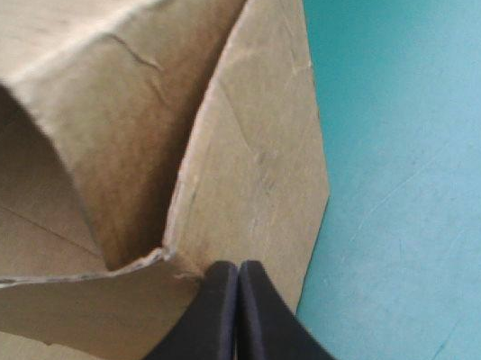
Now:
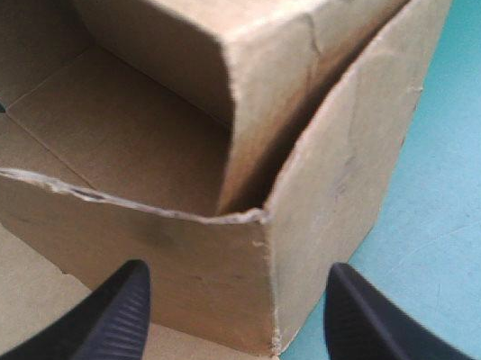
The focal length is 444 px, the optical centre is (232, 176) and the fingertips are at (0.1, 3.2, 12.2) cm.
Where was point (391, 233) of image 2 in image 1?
[346, 201]
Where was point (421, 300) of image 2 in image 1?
[385, 259]
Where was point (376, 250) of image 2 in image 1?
[336, 222]
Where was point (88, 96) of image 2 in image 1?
[38, 147]
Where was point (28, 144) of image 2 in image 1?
out of view
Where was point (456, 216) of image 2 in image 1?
[403, 166]
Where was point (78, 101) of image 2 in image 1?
[30, 155]
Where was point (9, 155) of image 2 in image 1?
out of view
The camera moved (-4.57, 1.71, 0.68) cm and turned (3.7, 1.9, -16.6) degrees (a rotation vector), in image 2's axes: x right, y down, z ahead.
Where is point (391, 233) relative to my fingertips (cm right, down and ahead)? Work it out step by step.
Match in image 1: (346, 201)
Lens distortion: small
With the camera's turn undone = (346, 201) rotated by (-3.7, -1.9, 16.6) degrees = (315, 259)
Shift in x = 315 - 391 = -76 px
Pixels from centre = 315 - 232 = 83 px
Depth = (focal length * move right - pixels from centre * move ahead) / shift = (444 * (-4.57) - 83 * 0.68) / (-76) = (-2029.08 - 56.44) / (-76) = -2085.52 / (-76) = 27.4 cm
Right of the camera = (x - centre x) * depth / focal length = (391 - 232) * 27.4 / 444 = 9.8 cm
Down from the camera = (y - centre y) * depth / focal length = (233 - 176) * 27.4 / 444 = 3.5 cm
Offset = (right, down, depth) - fingertips = (9.8, 3.5, 27.4) - (0.1, 3.2, 12.2) = (9.7, 0.3, 15.2) cm
Between the fingers? no
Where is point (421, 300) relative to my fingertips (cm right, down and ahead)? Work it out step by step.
Match in image 1: (385, 259)
Lens distortion: small
With the camera's turn undone = (385, 259) rotated by (-3.7, -1.9, 16.6) degrees = (337, 326)
Shift in x = 337 - 421 = -84 px
Pixels from centre = 337 - 232 = 105 px
Depth = (focal length * move right - pixels from centre * move ahead) / shift = (444 * (-4.57) - 105 * 0.68) / (-84) = (-2029.08 - 71.4) / (-84) = -2100.48 / (-84) = 25.0 cm
Right of the camera ~ 10.5 cm
Down from the camera ~ 6.9 cm
Offset = (right, down, depth) - fingertips = (10.5, 6.9, 25.0) - (0.1, 3.2, 12.2) = (10.4, 3.7, 12.8) cm
Between the fingers? no
